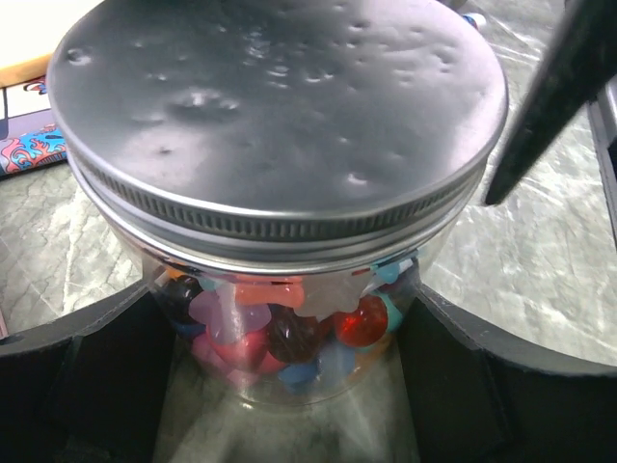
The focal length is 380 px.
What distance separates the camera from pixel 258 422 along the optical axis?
12.4cm

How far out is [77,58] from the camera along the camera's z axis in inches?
2.61

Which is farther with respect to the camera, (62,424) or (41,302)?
(41,302)

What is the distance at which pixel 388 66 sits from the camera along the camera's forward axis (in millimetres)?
68

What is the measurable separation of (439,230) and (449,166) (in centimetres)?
1.5

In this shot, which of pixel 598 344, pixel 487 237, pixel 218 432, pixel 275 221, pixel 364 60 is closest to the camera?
pixel 275 221

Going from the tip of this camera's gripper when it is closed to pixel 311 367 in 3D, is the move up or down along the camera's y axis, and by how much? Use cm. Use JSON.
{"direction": "down", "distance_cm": 1.8}

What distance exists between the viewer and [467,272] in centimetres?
16.2

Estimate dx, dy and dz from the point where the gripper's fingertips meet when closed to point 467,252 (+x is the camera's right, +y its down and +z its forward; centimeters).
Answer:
(7.7, -0.9, 1.9)

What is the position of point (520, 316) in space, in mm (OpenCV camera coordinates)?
(86, 33, 151)

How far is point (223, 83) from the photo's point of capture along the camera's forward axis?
64mm

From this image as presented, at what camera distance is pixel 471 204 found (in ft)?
0.606

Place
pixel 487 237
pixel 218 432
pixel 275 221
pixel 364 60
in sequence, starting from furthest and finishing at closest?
pixel 487 237 > pixel 218 432 > pixel 364 60 > pixel 275 221

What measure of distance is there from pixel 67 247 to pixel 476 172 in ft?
0.543

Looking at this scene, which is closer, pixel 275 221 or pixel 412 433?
pixel 275 221

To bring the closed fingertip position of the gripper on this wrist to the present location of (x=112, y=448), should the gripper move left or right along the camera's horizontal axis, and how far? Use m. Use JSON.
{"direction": "left", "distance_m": 0.042}

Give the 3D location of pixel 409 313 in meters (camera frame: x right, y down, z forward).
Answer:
(0.034, 0.027, 0.127)

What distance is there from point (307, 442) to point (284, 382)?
0.090 ft

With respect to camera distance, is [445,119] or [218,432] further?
[218,432]

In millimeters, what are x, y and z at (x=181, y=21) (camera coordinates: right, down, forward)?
(-25, -42, 75)

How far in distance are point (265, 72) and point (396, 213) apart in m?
0.035

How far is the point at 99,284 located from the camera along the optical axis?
0.497 ft

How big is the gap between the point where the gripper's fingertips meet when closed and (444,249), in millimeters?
71

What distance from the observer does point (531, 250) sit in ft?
0.559

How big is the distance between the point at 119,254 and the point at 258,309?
111 millimetres

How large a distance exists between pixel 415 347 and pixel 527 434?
5.8cm

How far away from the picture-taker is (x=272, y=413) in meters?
0.125
